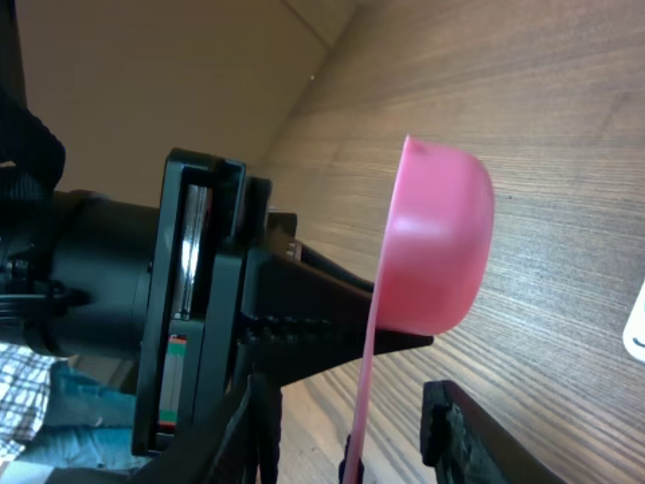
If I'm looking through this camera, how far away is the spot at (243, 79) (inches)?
About 31.1 in.
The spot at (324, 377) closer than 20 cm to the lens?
No.
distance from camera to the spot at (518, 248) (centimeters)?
About 32.5 cm.
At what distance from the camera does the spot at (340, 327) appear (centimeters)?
About 14.9 cm.
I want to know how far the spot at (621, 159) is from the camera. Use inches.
About 11.6 in.
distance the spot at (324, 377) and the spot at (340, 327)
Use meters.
About 0.289 m.
